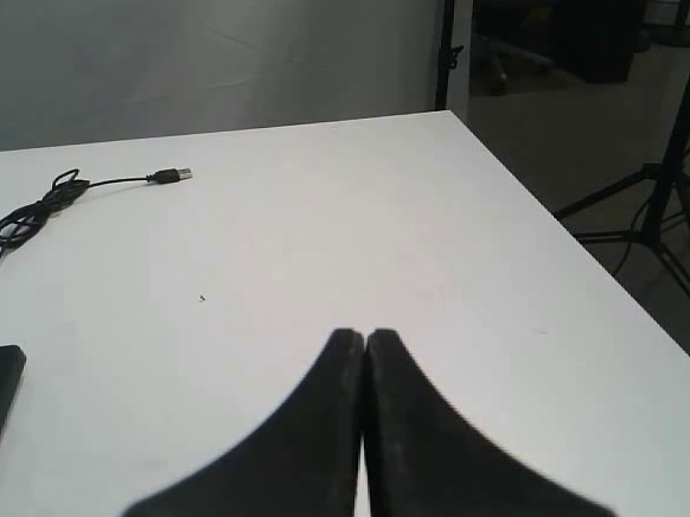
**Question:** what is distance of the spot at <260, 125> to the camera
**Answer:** Approximately 108.3 cm.

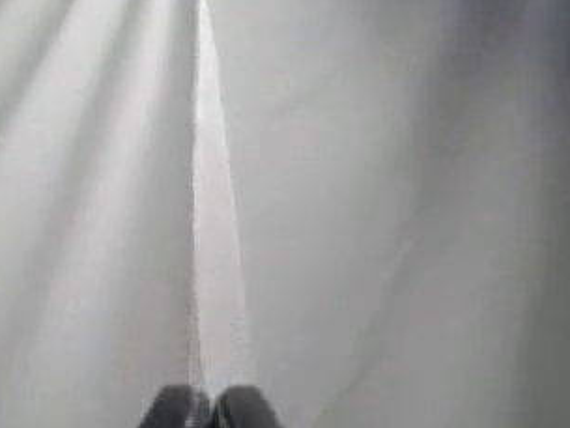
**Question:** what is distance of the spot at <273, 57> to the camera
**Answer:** Approximately 88.8 cm.

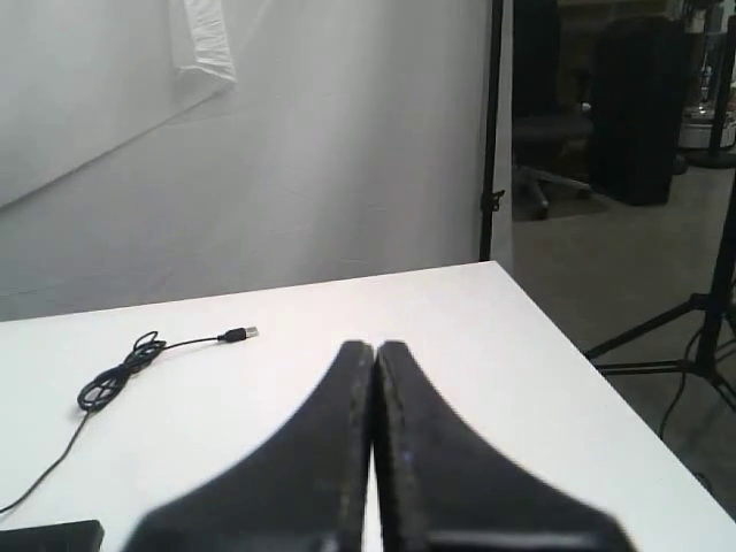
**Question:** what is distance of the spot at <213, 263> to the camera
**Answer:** Approximately 108.8 cm.

